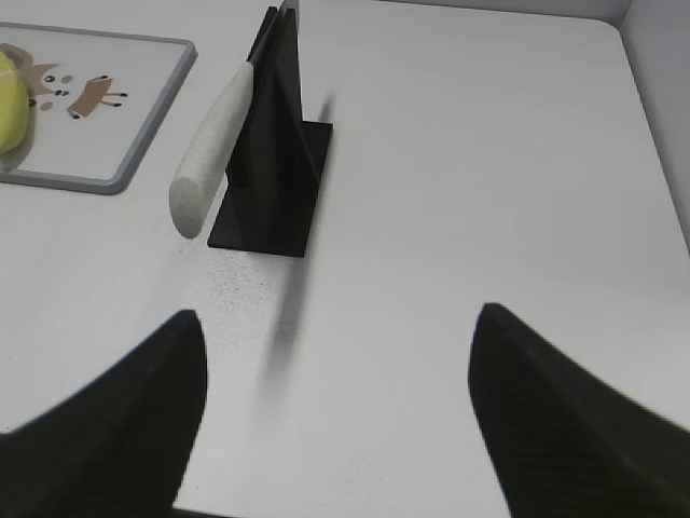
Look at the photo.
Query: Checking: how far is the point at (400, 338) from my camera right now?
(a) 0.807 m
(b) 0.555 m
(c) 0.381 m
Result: c
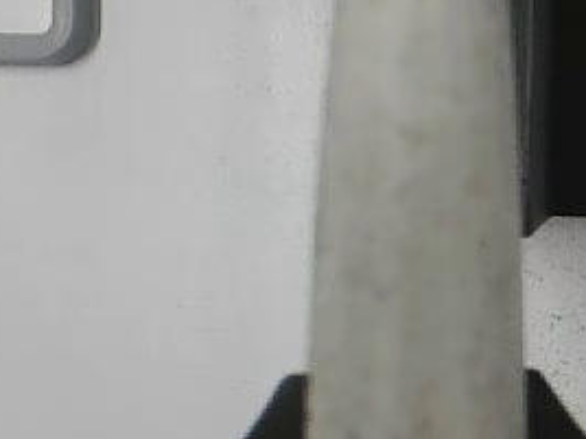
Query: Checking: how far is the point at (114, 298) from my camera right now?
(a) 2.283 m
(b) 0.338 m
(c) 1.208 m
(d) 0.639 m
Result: b
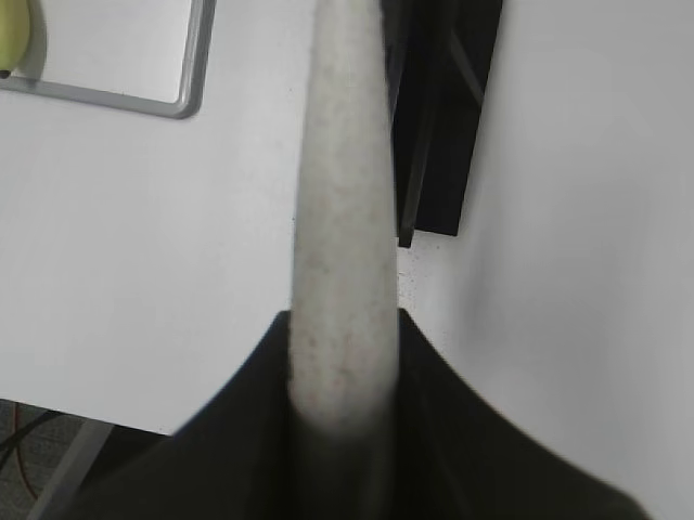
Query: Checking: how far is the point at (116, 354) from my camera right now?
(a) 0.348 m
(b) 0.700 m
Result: a
